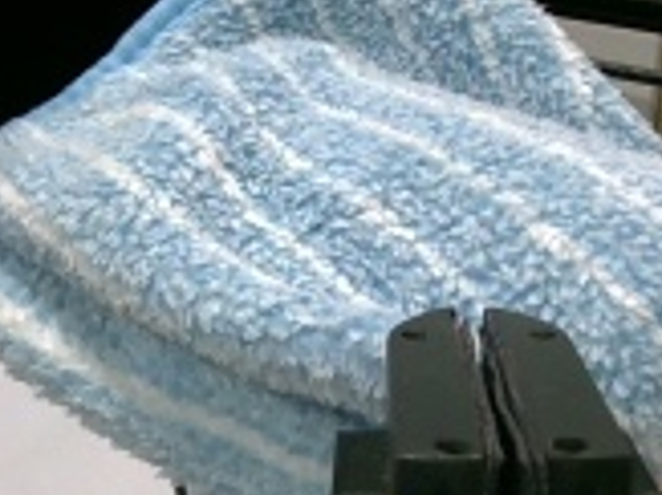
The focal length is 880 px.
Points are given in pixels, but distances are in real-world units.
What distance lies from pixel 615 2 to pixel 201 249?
1.022 meters

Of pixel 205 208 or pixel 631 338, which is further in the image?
pixel 205 208

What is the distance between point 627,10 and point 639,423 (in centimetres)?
104.1

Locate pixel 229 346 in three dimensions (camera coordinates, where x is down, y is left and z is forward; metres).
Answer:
(0.016, 0.016, 0.140)

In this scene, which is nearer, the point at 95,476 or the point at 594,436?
the point at 594,436

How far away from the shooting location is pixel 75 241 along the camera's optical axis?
0.540 feet

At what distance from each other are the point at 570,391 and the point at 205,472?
9.2 centimetres

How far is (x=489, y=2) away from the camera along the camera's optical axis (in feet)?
0.629

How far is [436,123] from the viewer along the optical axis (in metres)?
0.168

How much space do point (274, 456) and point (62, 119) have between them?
0.085m

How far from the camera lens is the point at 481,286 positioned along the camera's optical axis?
13.7 cm

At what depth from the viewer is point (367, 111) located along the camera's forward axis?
176mm

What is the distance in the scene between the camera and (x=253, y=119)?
0.582 ft

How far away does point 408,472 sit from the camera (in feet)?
0.246

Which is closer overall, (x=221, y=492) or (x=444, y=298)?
(x=444, y=298)

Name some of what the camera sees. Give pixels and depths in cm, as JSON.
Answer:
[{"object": "towel", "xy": [347, 204], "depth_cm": 15.9}]

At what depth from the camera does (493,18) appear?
0.191 meters

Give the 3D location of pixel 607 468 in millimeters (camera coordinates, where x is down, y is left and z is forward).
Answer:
(19, -24, 73)
